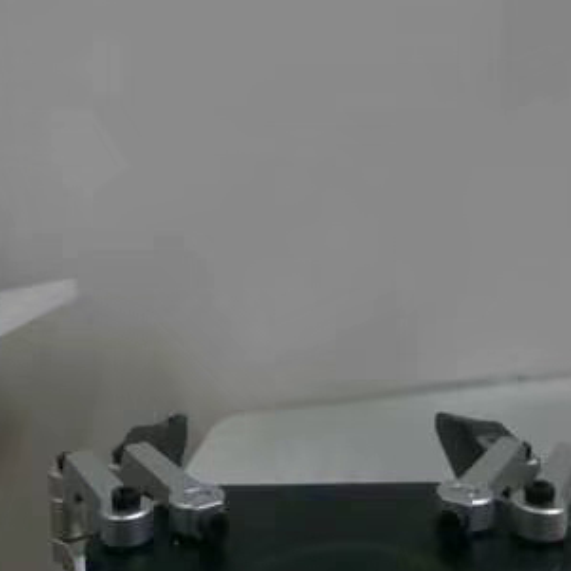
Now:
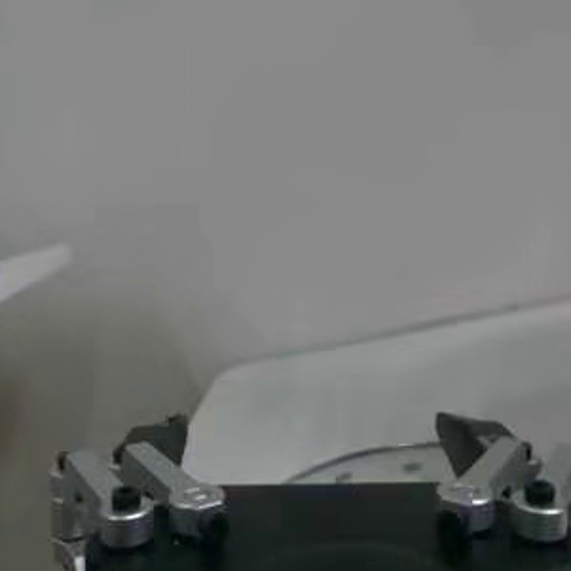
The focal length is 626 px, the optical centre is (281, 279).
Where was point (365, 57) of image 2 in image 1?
[384, 120]
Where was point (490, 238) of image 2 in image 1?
[497, 306]
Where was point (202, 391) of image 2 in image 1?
[200, 436]
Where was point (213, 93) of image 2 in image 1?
[233, 143]
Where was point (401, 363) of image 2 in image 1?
[399, 426]
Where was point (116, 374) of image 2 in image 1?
[113, 411]
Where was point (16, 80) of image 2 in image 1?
[42, 115]
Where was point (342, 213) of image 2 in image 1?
[351, 270]
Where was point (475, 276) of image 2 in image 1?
[480, 343]
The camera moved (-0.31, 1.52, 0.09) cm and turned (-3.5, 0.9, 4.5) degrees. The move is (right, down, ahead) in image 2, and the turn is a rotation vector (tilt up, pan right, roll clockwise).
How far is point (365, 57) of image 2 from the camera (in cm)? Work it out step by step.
Match in image 1: (384, 120)
Lens distortion: small
With the camera's turn undone = (384, 120) rotated by (3.5, -0.9, -4.5) degrees = (361, 72)
Shift in y = 72 - 57 = 15 px
Pixels from centre = 72 - 279 = -207 px
Depth = (focal length * move down - pixels from centre * move ahead) / shift = (626 * 1.52 - (-207) * 0.09) / 15 = (951.52 - (-18.63)) / 15 = 970.15 / 15 = 64.7 cm
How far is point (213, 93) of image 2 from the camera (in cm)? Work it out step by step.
Match in image 1: (233, 143)
Lens distortion: small
With the camera's turn undone = (233, 143) rotated by (3.5, -0.9, -4.5) degrees = (210, 107)
Shift in y = 107 - 93 = 14 px
Pixels from centre = 107 - 279 = -172 px
Depth = (focal length * move down - pixels from centre * move ahead) / shift = (626 * 1.52 - (-172) * 0.09) / 14 = (951.52 - (-15.48)) / 14 = 967 / 14 = 69.1 cm
